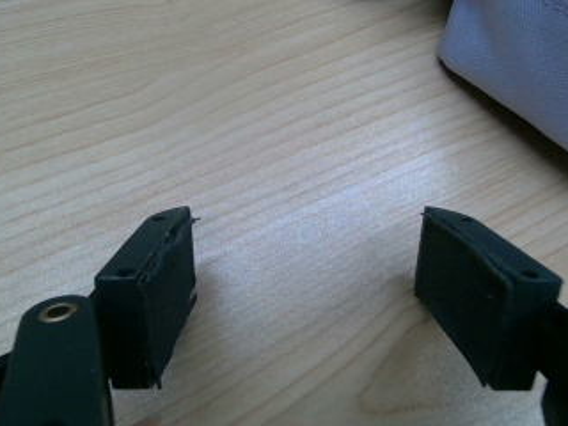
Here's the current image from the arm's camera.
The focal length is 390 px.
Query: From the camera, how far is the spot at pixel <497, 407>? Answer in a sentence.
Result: It's about 0.095 m away.
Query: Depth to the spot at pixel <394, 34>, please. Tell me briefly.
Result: 0.166 m from the camera.
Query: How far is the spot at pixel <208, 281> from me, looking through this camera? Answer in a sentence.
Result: The spot at pixel <208, 281> sits about 0.108 m away.
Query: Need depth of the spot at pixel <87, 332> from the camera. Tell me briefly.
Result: Around 0.058 m.
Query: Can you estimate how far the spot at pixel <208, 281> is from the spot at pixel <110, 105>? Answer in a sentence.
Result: I'd say 0.080 m.
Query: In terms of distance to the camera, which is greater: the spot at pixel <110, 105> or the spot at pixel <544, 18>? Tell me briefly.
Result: the spot at pixel <110, 105>
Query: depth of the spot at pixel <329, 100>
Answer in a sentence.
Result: That's 0.145 m.
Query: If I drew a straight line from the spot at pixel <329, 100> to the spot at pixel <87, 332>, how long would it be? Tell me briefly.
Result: Straight line: 0.116 m.
